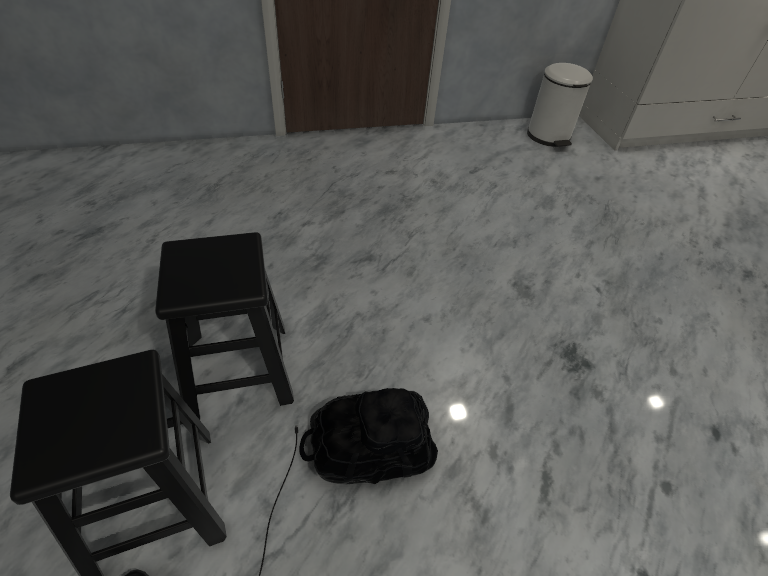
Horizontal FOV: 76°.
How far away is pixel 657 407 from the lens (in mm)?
1634

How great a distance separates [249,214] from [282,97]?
2.428 ft

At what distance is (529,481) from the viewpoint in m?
1.434

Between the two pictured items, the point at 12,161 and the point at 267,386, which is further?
the point at 12,161

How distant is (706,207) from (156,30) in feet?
8.981

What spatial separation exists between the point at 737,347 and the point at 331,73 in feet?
7.123

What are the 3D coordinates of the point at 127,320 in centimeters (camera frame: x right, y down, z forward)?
(-91.2, 11.6, 175.3)

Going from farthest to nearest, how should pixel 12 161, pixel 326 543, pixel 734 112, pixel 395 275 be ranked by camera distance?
pixel 734 112 → pixel 12 161 → pixel 395 275 → pixel 326 543

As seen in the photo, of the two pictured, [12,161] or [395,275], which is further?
[12,161]

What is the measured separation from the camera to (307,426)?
59.55 inches

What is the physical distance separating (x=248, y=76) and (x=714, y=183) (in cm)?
247.5

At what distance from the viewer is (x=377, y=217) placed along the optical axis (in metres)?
2.242

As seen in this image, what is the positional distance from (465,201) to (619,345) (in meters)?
0.963

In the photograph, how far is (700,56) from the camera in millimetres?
2448

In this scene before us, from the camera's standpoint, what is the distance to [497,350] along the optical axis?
1.758 m

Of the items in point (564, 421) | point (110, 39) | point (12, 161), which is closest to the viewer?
point (564, 421)

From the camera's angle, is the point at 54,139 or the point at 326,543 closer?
the point at 326,543

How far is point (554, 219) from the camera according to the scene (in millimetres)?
2310

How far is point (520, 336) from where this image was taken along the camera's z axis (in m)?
1.809

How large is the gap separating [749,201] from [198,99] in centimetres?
283.3

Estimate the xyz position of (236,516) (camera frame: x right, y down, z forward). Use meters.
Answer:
(-0.395, 0.612, 1.320)

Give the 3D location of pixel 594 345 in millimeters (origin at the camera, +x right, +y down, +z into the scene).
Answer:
(768, 210, 1800)

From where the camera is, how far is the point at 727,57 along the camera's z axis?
2.490 metres
